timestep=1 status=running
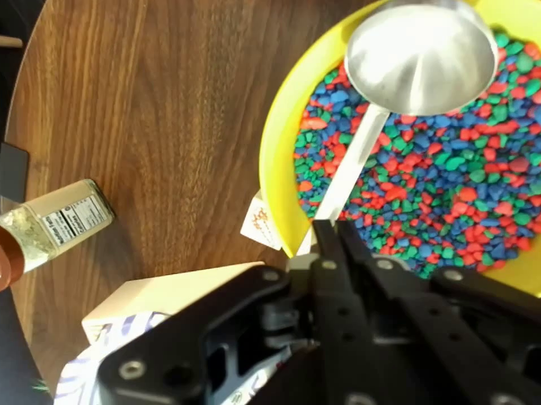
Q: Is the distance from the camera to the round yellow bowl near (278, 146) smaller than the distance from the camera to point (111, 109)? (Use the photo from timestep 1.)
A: yep
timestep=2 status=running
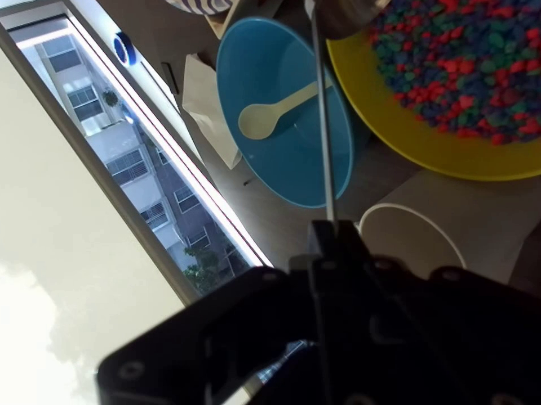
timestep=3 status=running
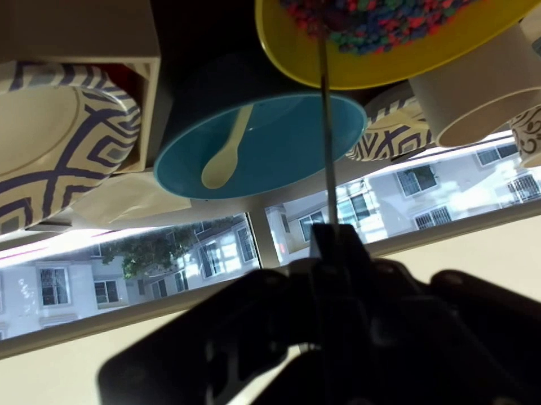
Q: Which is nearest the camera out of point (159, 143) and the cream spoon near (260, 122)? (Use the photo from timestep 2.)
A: Should be the cream spoon near (260, 122).
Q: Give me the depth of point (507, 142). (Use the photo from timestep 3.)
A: The camera is 131 cm from point (507, 142).
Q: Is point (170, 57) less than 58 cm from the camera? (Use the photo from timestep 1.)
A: yep
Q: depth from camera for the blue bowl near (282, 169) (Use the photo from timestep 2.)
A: Roughly 43 cm from the viewpoint.
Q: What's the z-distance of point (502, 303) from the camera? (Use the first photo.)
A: Around 11 cm.
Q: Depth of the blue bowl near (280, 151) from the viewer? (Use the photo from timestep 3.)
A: 41 cm from the camera.
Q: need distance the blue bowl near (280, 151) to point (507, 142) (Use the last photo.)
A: 116 cm or so.
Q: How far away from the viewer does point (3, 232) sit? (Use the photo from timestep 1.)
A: The camera is 25 cm from point (3, 232).
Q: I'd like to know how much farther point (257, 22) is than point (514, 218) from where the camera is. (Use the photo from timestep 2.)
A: By about 7 cm.
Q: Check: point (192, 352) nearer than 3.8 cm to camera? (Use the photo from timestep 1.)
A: nope
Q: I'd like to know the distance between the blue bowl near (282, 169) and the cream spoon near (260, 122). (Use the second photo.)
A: Best guess: 5 cm.
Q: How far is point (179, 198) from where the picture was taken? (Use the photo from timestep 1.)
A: The camera is 32 cm from point (179, 198).
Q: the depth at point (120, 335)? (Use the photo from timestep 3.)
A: Its depth is about 92 cm.
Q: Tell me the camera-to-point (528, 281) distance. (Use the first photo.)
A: 22 cm or so.
